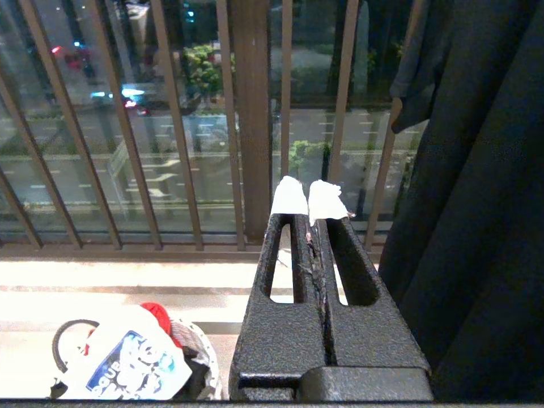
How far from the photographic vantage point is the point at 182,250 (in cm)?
117.5

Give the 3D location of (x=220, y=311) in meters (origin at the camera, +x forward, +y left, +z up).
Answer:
(1.184, 0.169, -0.350)

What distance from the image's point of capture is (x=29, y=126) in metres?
0.963

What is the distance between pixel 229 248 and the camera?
1.168 meters

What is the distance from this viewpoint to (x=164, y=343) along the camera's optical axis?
30.28 inches

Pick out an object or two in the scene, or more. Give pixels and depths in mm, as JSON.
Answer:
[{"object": "laundry basket", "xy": [207, 359], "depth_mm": 829}, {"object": "railing", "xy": [250, 113], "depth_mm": 875}]

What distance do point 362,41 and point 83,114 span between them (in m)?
0.708

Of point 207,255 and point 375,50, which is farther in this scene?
point 207,255

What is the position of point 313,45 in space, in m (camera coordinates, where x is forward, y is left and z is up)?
(0.783, -0.089, 0.343)

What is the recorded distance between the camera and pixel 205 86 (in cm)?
86.6

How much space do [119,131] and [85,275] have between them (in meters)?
0.499

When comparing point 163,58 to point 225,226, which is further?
point 225,226

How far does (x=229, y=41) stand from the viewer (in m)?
0.789

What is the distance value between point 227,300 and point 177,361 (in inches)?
16.67

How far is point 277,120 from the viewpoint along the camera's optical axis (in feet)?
2.981

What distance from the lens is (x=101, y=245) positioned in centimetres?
120.6

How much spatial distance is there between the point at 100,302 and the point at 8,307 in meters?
0.357

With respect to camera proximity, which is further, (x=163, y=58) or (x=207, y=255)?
(x=207, y=255)
